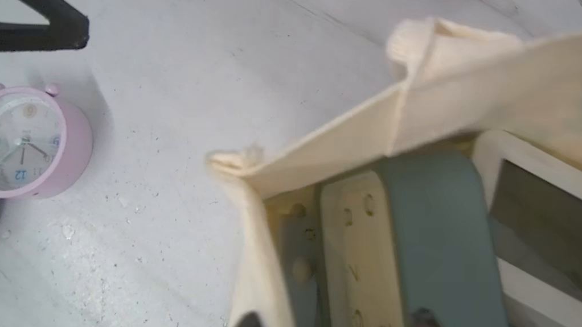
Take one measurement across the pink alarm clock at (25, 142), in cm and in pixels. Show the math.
Real size ≈ 8.2 cm
Edges: (25, 87), (25, 197)
Size in pixels = 197 - 87 = 110 px
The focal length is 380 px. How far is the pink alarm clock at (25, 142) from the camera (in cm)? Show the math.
Depth = focal length × real size / size in pixels = 380 × 8.2 / 110 = 28.3 cm
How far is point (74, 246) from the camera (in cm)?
31.1
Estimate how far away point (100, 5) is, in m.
0.359
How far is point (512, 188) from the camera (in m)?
0.170
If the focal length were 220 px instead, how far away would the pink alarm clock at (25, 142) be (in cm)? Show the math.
Depth = focal length × real size / size in pixels = 220 × 8.2 / 110 = 16.4 cm
